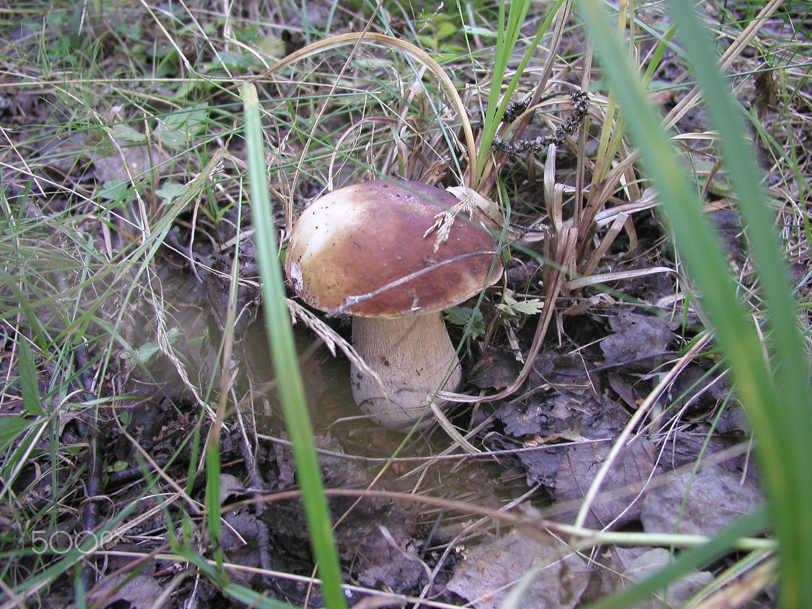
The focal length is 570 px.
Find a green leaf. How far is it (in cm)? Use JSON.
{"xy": [28, 379], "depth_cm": 23.9}
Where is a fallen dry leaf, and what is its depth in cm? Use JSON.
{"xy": [700, 503], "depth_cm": 23.3}
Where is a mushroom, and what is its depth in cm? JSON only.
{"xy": [392, 284], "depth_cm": 22.8}
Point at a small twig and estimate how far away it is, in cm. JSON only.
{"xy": [398, 282], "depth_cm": 22.8}
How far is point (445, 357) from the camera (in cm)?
30.5
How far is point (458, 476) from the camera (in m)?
0.279
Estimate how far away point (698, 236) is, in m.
0.128
